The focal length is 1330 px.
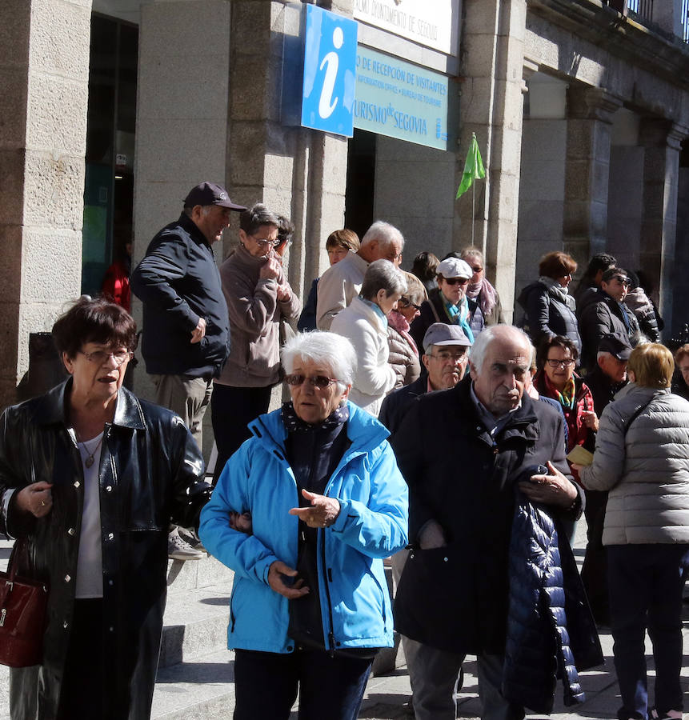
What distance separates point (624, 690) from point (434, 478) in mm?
1838

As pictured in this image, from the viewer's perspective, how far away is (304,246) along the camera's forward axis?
35.8 ft

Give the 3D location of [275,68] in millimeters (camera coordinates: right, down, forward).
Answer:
(-539, -2284, 10438)

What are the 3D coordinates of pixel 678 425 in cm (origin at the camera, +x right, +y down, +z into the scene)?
(156, 30, 621)

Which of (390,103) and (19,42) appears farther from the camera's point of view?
(390,103)

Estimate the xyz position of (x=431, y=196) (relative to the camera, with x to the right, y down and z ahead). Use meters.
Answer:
(0.96, -1.81, 14.72)

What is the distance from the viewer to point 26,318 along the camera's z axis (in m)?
7.84

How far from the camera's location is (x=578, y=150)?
17344 mm

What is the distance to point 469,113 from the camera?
14172mm

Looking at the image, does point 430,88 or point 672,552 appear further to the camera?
point 430,88

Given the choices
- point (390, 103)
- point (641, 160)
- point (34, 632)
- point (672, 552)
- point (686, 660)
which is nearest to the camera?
point (34, 632)

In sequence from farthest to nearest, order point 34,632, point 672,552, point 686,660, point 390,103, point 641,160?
point 641,160 > point 390,103 > point 686,660 > point 672,552 > point 34,632

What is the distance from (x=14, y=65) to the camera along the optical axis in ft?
25.8

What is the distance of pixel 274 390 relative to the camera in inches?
418

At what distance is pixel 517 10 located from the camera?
565 inches

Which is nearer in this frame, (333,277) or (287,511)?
(287,511)

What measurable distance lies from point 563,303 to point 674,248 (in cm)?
1200

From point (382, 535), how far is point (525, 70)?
39.2ft

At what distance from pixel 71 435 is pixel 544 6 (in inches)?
495

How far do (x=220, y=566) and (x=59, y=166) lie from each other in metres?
2.63

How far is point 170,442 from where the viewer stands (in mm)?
4133

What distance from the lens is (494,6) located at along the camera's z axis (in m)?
14.0

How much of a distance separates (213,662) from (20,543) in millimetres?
2617
